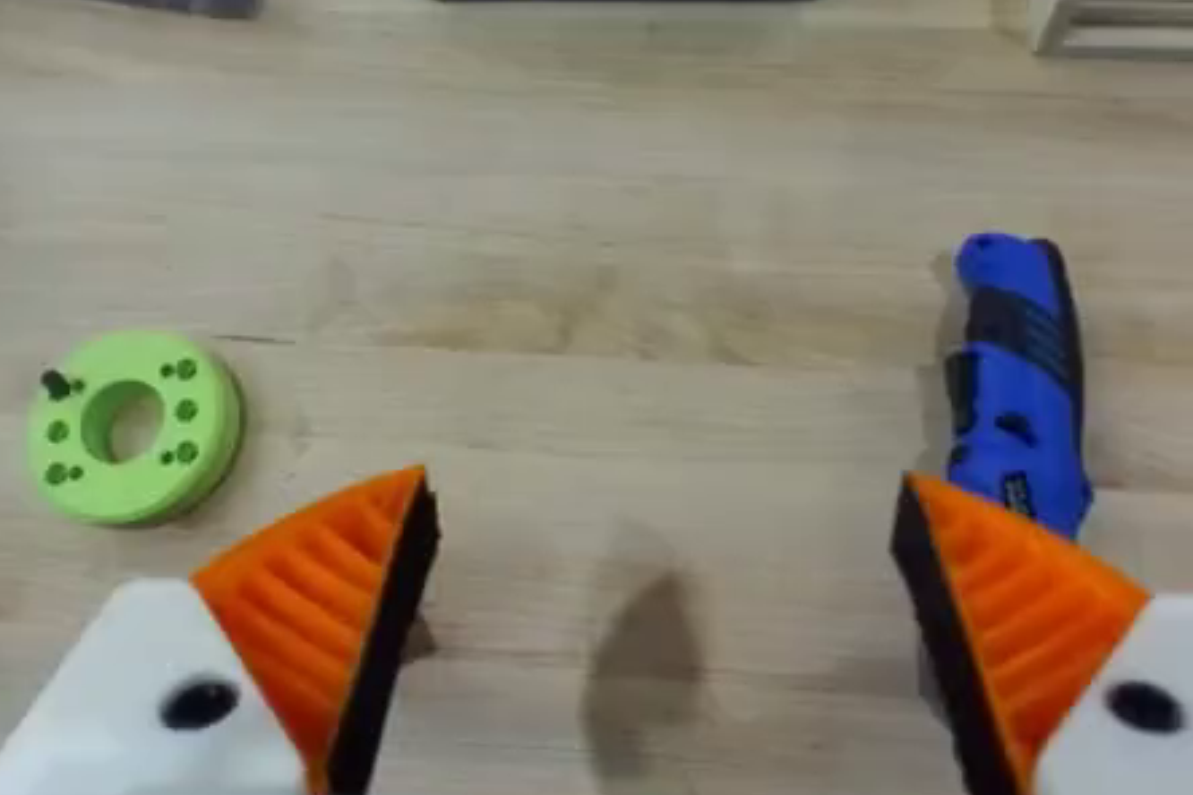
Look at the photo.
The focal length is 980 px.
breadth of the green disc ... 9.4 cm
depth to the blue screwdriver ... 39.3 cm
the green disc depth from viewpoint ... 44.7 cm
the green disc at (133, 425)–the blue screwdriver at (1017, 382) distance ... 38.6 cm
